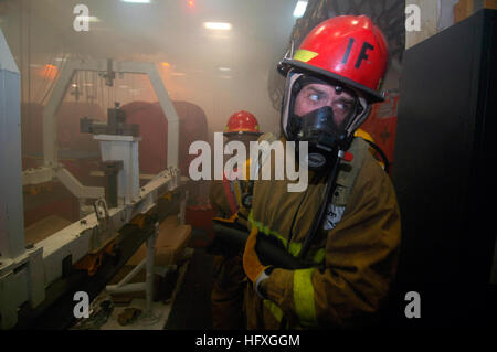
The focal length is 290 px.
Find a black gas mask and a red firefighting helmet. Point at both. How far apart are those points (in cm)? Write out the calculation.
Black gas mask: at (320, 121), depth ≈ 94.9 cm
Red firefighting helmet: at (345, 54), depth ≈ 94.0 cm
Difference in the image plane ≈ 22.7 cm
Depth difference = 94.9 − 94.0 = 0.9 cm
Distance = √(difference in the image plane² + depth difference²) = √(22.7² + 0.9²) = 22.7 cm
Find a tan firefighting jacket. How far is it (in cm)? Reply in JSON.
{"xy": [334, 251], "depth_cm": 81.4}
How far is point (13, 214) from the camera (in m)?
0.810
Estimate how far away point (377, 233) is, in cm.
76.1
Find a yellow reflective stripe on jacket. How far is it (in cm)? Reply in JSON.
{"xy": [304, 297], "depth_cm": 80.7}
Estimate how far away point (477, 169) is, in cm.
86.9
